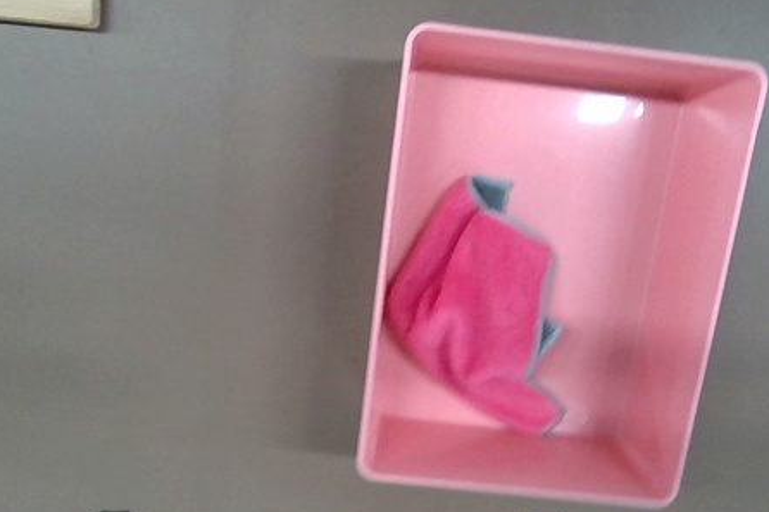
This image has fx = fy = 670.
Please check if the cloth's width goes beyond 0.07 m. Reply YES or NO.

YES

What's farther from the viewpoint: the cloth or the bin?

cloth

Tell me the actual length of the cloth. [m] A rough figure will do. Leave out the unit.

0.20

